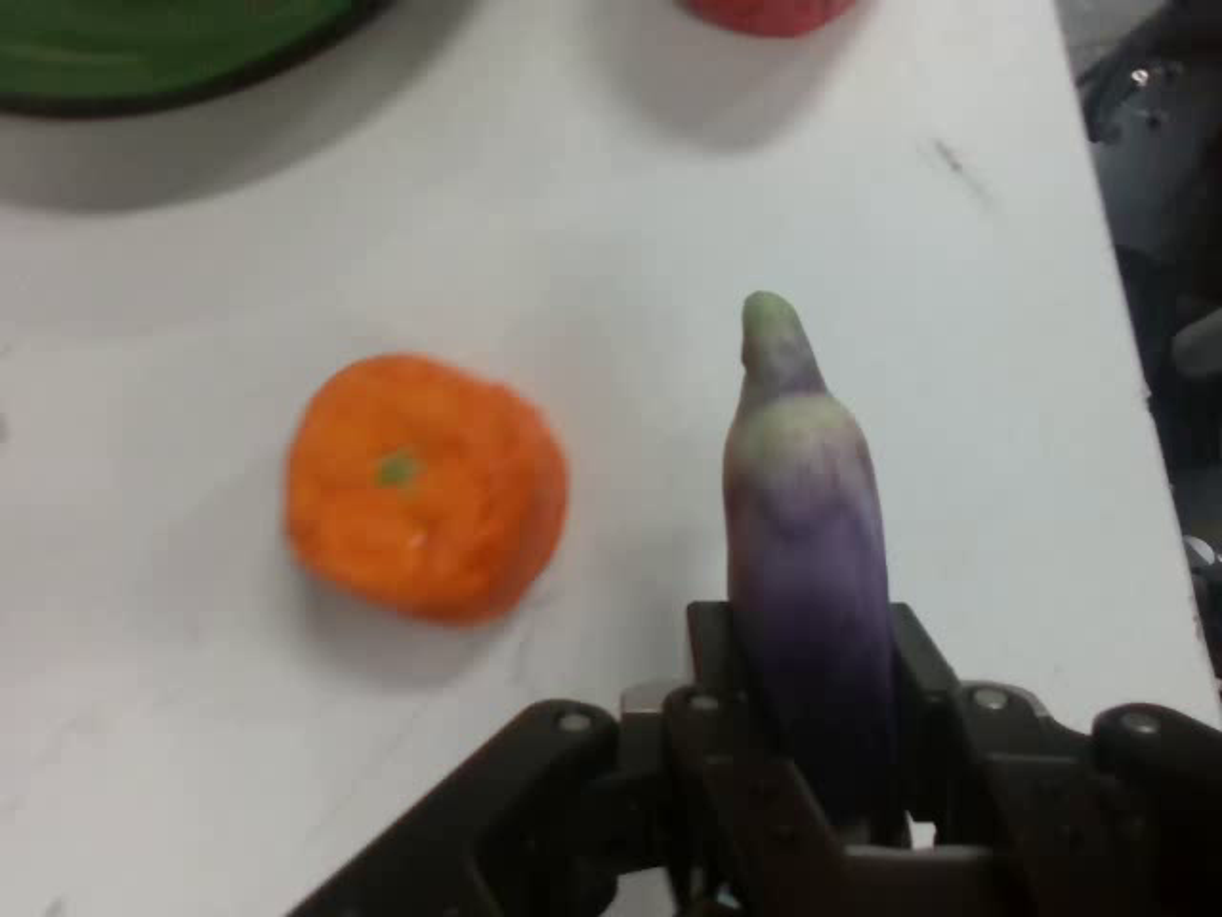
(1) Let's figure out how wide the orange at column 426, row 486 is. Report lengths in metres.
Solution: Approximately 0.060 m
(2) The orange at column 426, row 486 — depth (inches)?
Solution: Approximately 9.3 in
